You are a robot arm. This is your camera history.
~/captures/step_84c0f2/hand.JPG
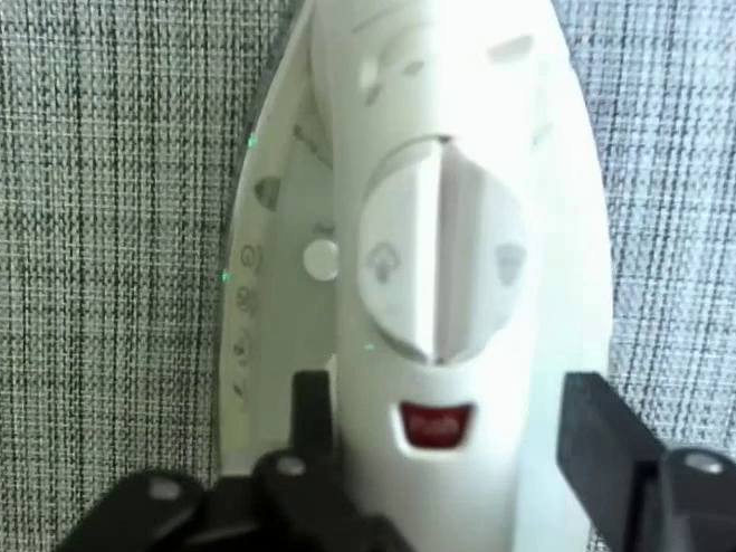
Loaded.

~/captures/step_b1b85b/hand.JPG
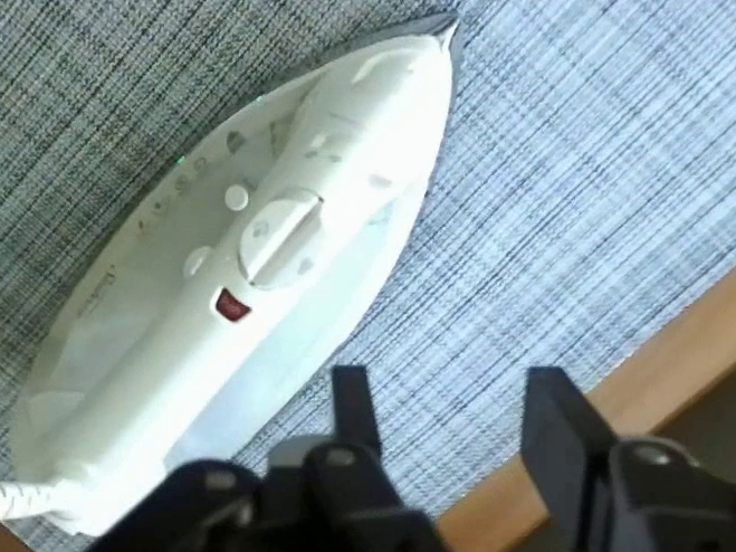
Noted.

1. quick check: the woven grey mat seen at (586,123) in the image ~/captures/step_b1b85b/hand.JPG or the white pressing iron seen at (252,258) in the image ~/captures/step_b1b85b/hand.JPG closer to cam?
white pressing iron
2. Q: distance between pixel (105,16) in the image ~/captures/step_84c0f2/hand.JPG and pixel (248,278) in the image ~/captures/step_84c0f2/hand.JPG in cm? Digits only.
9.1
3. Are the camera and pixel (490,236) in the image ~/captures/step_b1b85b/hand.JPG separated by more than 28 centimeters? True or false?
true
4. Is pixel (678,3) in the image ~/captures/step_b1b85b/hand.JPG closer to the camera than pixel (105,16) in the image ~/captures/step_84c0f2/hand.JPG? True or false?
false
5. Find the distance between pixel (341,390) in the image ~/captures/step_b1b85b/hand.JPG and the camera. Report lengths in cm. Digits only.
15.6
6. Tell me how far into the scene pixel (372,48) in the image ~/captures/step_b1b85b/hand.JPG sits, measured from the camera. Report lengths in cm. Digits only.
31.6
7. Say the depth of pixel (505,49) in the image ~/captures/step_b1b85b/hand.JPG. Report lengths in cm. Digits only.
36.3
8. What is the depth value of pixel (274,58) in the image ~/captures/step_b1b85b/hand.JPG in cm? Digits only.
36.1
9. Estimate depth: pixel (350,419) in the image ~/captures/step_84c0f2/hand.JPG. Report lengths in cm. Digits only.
13.9
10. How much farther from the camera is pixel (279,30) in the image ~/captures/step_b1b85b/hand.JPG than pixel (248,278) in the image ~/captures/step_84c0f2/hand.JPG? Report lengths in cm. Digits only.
15.7
